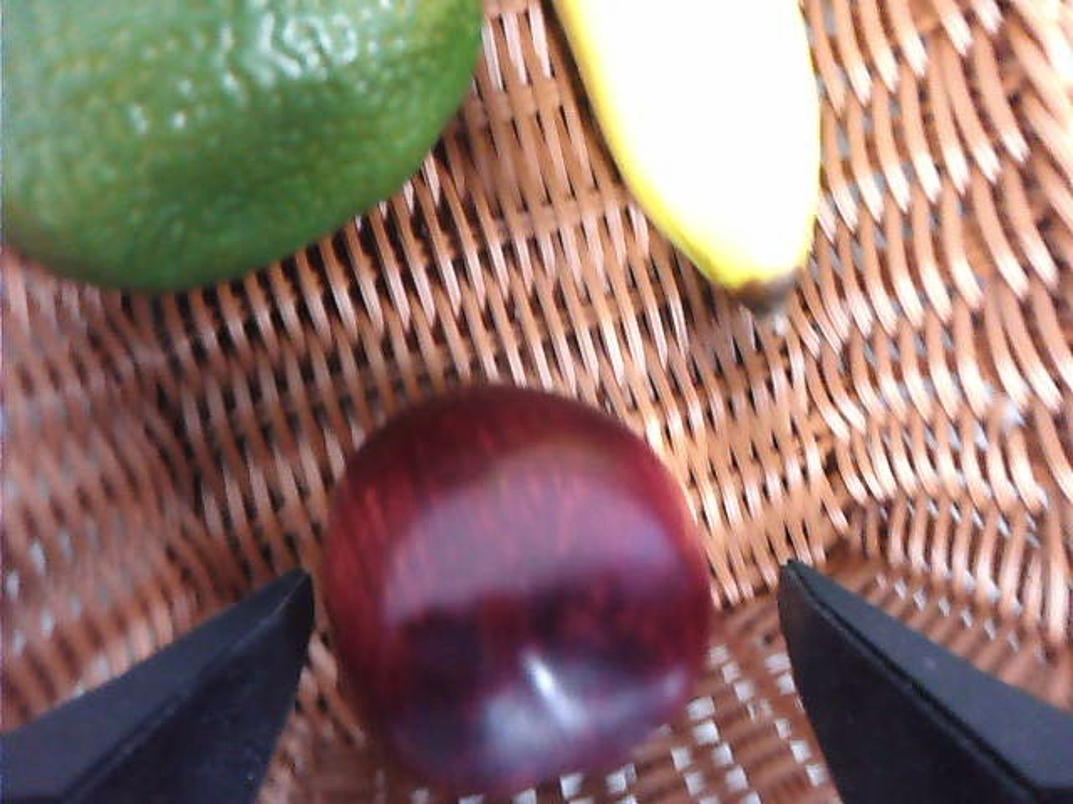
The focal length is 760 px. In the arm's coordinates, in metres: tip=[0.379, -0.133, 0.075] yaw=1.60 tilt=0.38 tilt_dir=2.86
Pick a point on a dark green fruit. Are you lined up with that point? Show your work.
Dark green fruit: at (191, 138)
Where the gripper would land: (555, 585)
Gap right in the image ≈ -0.050 m
Gap up in the image ≈ 0.065 m
Image right, in the arm's axes = (cos(yaw), sin(yaw)) = (cos(1.60), sin(1.60)) = (-0.029, 1.000)
Image up, in the arm's axes = (-sin(yaw), cos(yaw)) = (-1.000, -0.029)
Move = gap right × image right + gap up × image up = -0.050 × (-0.029, 1.000) + 0.065 × (-1.000, -0.029) = (-0.064, -0.052) m
New position = tip + move = (0.379, -0.133) + (-0.064, -0.052) = (0.315, -0.185) m
Length of the move = √((-0.064)² + (-0.052)²) = 0.082 m
Lined up (within 0.02 m)? 0.082 ≥ 0.02, so no
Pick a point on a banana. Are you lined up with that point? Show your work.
Banana: at (698, 84)
Where the gripper would land: (555, 585)
Gap right in the image ≈ 0.022 m
Gap up in the image ≈ 0.080 m
Image right, in the arm's axes = (cos(yaw), sin(yaw)) = (cos(1.60), sin(1.60)) = (-0.029, 1.000)
Image up, in the arm's axes = (-sin(yaw), cos(yaw)) = (-1.000, -0.029)
Move = gap right × image right + gap up × image up = 0.022 × (-0.029, 1.000) + 0.080 × (-1.000, -0.029) = (-0.081, 0.020) m
New position = tip + move = (0.379, -0.133) + (-0.081, 0.020) = (0.298, -0.113) m
Length of the move = √((-0.081)² + 0.020²) = 0.083 m
Lined up (within 0.02 m)? 0.083 ≥ 0.02, so no
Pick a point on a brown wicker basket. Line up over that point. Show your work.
Brown wicker basket: at (881, 439)
Where the gripper would land: (555, 585)
Gap right in the image ≈ 0.073 m
Gap up in the image ≈ 0.022 m
Image right, in the arm's axes = (cos(yaw), sin(yaw)) = (cos(1.60), sin(1.60)) = (-0.029, 1.000)
Image up, in the arm's axes = (-sin(yaw), cos(yaw)) = (-1.000, -0.029)
Move = gap right × image right + gap up × image up = 0.073 × (-0.029, 1.000) + 0.022 × (-1.000, -0.029) = (-0.024, 0.072) m
New position = tip + move = (0.379, -0.133) + (-0.024, 0.072) = (0.355, -0.061) m
Length of the move = √((-0.024)² + 0.072²) = 0.076 m
Already lined up (within 0.02 m)? 0.076 ≥ 0.02, so no
